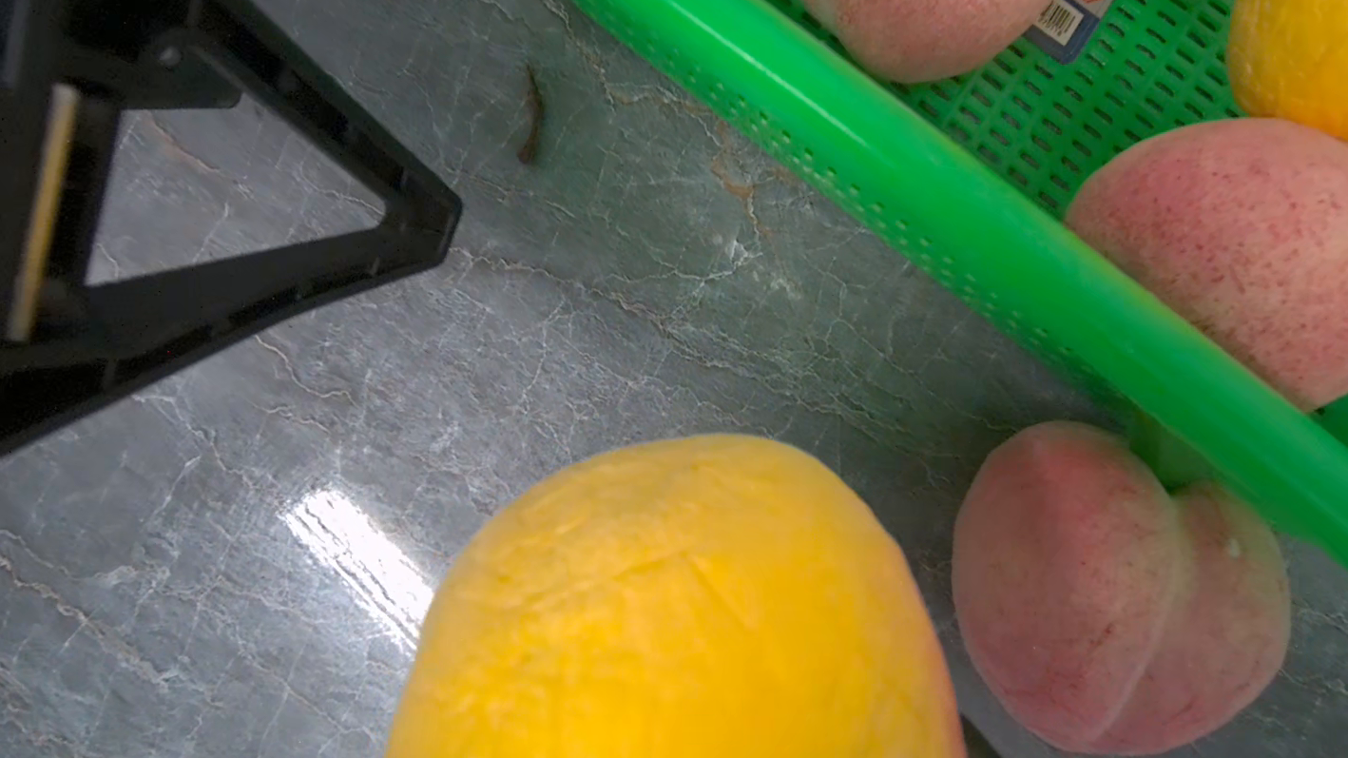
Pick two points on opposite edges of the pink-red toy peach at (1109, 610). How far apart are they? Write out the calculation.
Actual size ≈ 6.2 cm
Opposite edges: (1047, 742), (1167, 490)
Apparent size = √((1167 - 1047)² + (742 - 490)²) = 279 px
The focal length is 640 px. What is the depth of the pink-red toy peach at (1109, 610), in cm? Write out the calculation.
Depth = focal length × actual size / apparent size = 640 × 6.2 / 279 = 14.2 cm
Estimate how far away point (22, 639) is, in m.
0.191
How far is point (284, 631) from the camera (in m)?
0.194
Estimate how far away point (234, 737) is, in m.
0.190
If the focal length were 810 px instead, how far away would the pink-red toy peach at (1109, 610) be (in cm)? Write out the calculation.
Depth = focal length × actual size / apparent size = 810 × 6.2 / 279 = 18.0 cm
